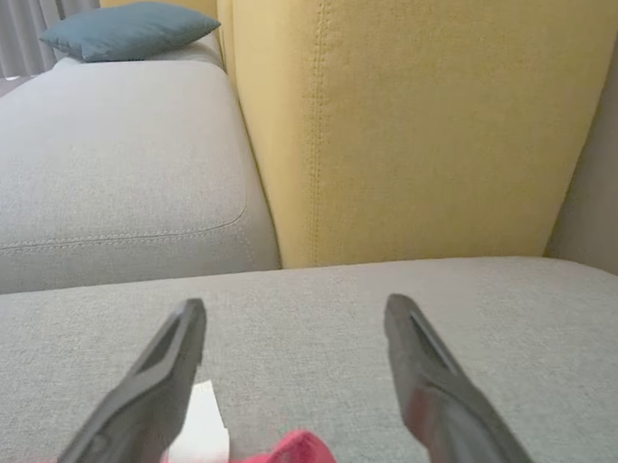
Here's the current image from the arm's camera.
<question>Is it the case that the small white tag seen at 204,438 lies farther from the camera than the yellow backrest seen at 424,87?</question>
<answer>no</answer>
<question>What distance separates the blue cushion seen at 129,29 from the camera?</question>
<answer>Maybe 144.7 cm.</answer>
<question>Along the viewing direction, how far away is the point at 101,56?</question>
<answer>I'd estimate 136.7 cm.</answer>
<question>So which is further, the point at 362,157 or the point at 458,419?</question>
<answer>My answer is the point at 362,157.</answer>
<question>Find how much deeper the point at 279,195 is than the point at 448,188 in this image.</question>
<answer>Around 8.1 cm, I think.</answer>
<question>From this vantage point, how far off is the point at 337,238?</question>
<answer>The point at 337,238 sits about 46.7 cm away.</answer>
<question>how far apart the point at 448,188 and the yellow backrest seen at 424,87</question>
<answer>Just about 10.3 cm.</answer>
<question>How far does the point at 480,92 lie from the point of view of this shot?</question>
<answer>I'd say 40.9 cm.</answer>
